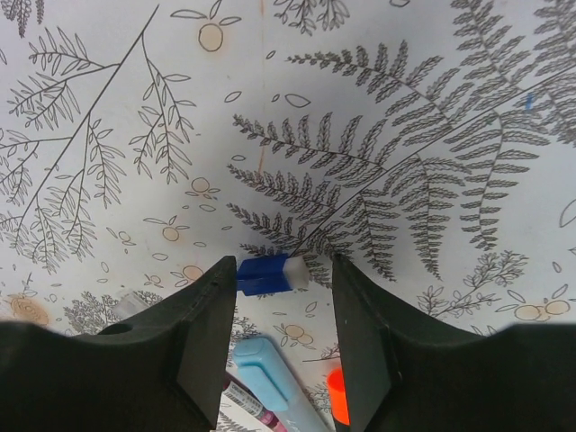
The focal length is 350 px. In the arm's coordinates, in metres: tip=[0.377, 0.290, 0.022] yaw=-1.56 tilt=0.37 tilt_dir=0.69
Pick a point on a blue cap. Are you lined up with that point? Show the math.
Blue cap: pixel (258, 274)
Where the gripper would land: (285, 265)
Offset right in the image ≈ -0.010 m
Offset up in the image ≈ -0.004 m
Image right, in the arm's axes = (cos(yaw), sin(yaw)) = (cos(-1.56), sin(-1.56)) = (0.011, -1.000)
Image up, in the arm's axes = (-sin(yaw), cos(yaw)) = (1.000, 0.011)
Move = offset right * image right + offset up * image up = -0.010 * (0.011, -1.000) + (-0.004) * (1.000, 0.011) = (-0.004, 0.010) m
New position = tip + move = (0.377, 0.290) + (-0.004, 0.010) = (0.373, 0.300) m
Length of the move = sqrt((-0.004)^2 + 0.010^2) = 0.011 m
Lined up (within 0.02 m)? 0.011 < 0.02, so yes
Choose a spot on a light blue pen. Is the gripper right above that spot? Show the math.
Light blue pen: pixel (263, 369)
Where the gripper would land: (285, 265)
Offset right in the image ≈ -0.010 m
Offset up in the image ≈ -0.067 m
Image right, in the arm's axes = (cos(yaw), sin(yaw)) = (cos(-1.56), sin(-1.56)) = (0.011, -1.000)
Image up, in the arm's axes = (-sin(yaw), cos(yaw)) = (1.000, 0.011)
Move = offset right * image right + offset up * image up = -0.010 * (0.011, -1.000) + (-0.067) * (1.000, 0.011) = (-0.067, 0.009) m
New position = tip + move = (0.377, 0.290) + (-0.067, 0.009) = (0.310, 0.299) m
Length of the move = sqrt((-0.067)^2 + 0.009^2) = 0.068 m
Lined up (within 0.02 m)? 0.068 >= 0.02, so no
